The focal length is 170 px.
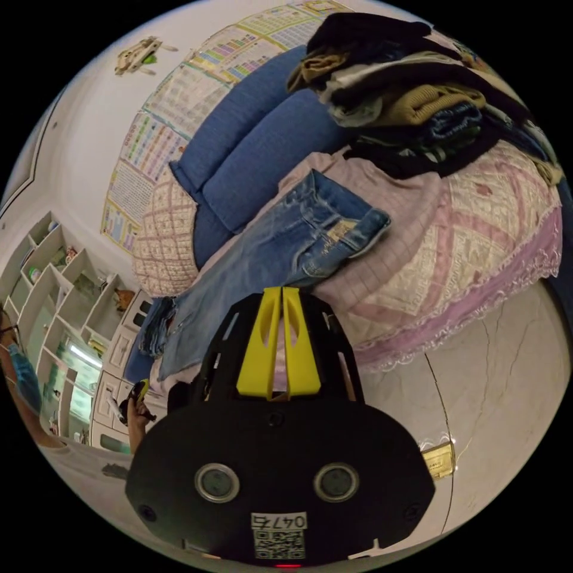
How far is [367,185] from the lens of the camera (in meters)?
0.340

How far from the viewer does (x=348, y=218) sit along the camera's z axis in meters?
0.321

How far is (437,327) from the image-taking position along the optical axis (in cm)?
24.3

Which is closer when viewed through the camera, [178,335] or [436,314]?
[436,314]

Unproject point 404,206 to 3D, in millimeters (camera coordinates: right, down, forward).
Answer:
(215, -155, 245)

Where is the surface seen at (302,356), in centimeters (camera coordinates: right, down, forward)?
(0.6, 3.0, 7.2)

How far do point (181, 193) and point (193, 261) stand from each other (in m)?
0.482

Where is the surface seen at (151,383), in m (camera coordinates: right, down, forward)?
(-1.233, 0.834, 1.055)

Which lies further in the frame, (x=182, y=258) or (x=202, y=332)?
(x=182, y=258)

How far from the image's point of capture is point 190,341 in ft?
2.079

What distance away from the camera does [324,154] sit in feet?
1.921

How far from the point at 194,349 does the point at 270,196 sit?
31.84 inches

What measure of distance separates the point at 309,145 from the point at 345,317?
794 mm

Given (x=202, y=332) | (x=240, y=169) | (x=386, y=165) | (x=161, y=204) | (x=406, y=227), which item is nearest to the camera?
(x=406, y=227)

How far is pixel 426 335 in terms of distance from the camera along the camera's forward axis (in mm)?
260

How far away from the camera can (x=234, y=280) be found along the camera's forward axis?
1.750ft

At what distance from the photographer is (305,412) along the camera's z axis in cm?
4.7

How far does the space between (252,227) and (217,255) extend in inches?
14.67

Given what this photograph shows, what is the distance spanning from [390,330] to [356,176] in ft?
1.411

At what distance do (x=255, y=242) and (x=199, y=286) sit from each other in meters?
0.600

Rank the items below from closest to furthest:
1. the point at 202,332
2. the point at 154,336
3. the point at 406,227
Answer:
the point at 406,227 < the point at 202,332 < the point at 154,336

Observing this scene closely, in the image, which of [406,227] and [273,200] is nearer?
[406,227]

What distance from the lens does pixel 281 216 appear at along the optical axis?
618 mm
